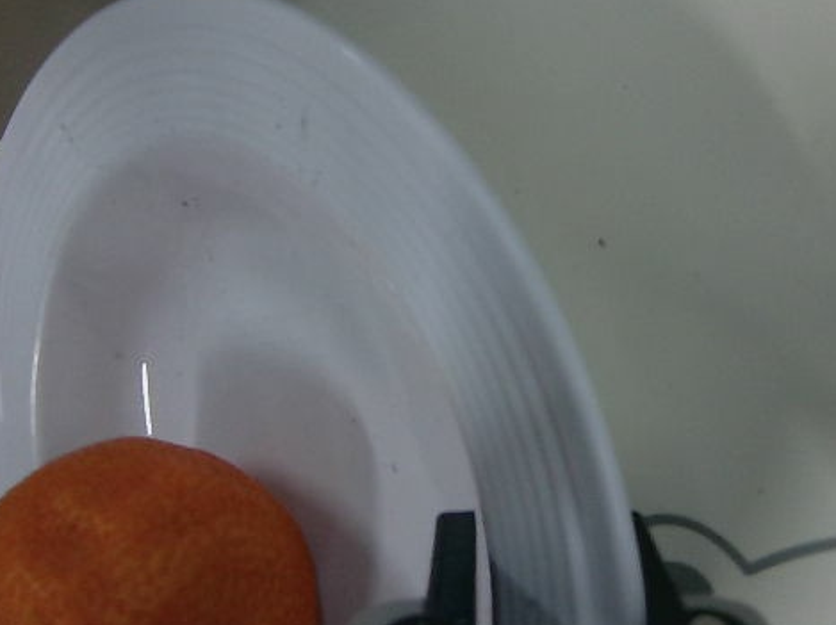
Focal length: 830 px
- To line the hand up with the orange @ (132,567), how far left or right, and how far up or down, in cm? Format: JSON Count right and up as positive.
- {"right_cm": -8.0, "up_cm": -0.2}
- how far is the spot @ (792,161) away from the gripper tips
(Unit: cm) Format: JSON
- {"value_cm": 9.1}
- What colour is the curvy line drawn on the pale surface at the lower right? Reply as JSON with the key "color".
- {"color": "grey"}
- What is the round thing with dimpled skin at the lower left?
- An orange
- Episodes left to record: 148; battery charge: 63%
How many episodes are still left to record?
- There are 148 episodes left to record.
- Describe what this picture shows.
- An orange sits in a white dish with a ridged rim on a pale surface, with dark gripper fingers at the bottom edge.
